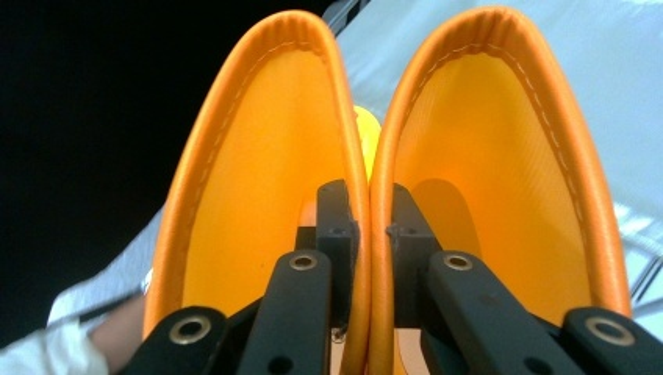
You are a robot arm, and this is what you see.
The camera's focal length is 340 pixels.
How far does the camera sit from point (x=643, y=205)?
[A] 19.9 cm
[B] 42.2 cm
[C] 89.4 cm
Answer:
[B] 42.2 cm
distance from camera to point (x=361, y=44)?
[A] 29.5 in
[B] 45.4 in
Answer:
[A] 29.5 in
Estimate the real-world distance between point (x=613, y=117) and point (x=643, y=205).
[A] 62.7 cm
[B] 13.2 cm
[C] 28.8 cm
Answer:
[B] 13.2 cm
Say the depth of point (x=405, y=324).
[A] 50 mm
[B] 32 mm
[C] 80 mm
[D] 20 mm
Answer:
[C] 80 mm
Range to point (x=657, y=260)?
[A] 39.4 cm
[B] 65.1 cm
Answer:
[A] 39.4 cm
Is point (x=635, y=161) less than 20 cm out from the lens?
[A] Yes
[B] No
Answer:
[B] No
